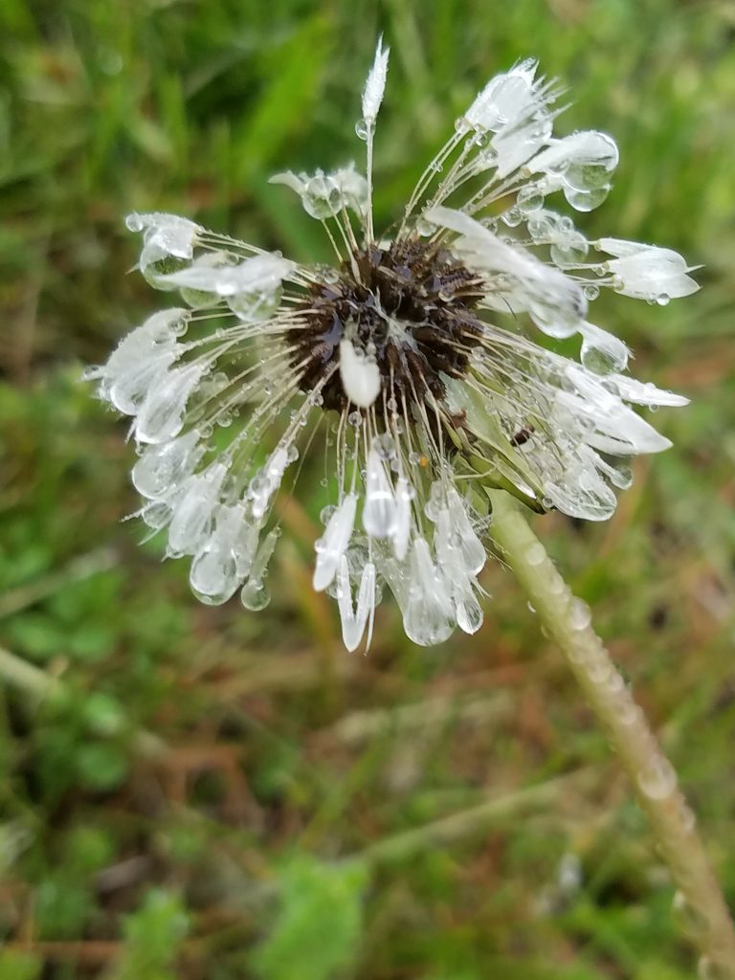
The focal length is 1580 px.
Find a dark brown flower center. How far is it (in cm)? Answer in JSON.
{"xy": [391, 321], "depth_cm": 9.6}
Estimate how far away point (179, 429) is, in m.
0.10
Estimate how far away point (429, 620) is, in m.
0.10
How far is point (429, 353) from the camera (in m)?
0.10
